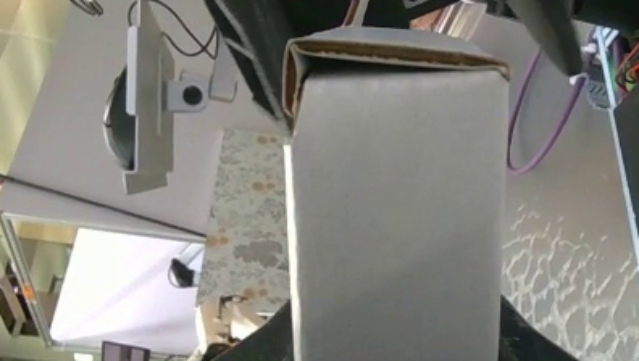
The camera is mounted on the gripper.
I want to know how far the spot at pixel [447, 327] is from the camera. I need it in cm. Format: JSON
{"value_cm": 8.3}
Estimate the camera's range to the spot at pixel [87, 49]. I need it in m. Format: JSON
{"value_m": 2.495}
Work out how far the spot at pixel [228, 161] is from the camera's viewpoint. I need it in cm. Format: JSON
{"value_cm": 249.5}
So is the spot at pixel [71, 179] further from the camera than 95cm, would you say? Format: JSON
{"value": true}
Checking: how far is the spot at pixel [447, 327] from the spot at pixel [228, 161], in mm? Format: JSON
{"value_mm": 2435}
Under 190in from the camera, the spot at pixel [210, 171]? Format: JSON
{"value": true}
